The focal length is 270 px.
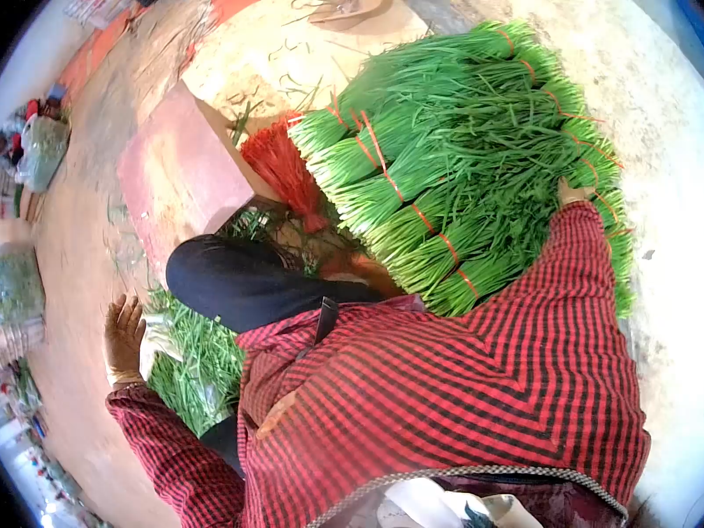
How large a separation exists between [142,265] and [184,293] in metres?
0.801

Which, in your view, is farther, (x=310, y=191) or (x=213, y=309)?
(x=310, y=191)

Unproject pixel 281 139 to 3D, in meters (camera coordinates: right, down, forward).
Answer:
(-0.206, -0.357, 0.703)

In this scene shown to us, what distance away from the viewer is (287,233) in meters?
0.800

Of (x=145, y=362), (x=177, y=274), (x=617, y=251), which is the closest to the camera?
(x=177, y=274)

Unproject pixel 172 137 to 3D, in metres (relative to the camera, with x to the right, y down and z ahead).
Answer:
(-0.438, -0.304, 0.494)

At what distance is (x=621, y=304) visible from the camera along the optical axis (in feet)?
1.580

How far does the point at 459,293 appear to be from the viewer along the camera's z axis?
51.3cm

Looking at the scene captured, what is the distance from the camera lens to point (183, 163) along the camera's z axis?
495 millimetres

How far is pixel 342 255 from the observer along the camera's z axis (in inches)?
31.53

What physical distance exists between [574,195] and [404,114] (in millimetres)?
406

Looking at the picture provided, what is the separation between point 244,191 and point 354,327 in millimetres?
342

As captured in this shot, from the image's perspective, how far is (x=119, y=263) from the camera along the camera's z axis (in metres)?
0.964

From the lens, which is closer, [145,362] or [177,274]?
[177,274]

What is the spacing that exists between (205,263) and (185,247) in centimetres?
5.8

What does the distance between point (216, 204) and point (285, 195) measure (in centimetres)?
26.3

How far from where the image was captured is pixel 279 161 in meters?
0.714

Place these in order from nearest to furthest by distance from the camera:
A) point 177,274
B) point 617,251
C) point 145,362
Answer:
1. point 177,274
2. point 617,251
3. point 145,362

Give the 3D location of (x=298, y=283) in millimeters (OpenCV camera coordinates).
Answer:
(-85, 31, 428)

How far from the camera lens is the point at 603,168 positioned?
1.286 ft

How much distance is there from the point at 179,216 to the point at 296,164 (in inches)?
14.17

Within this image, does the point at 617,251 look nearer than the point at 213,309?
No

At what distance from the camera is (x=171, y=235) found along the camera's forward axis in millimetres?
517
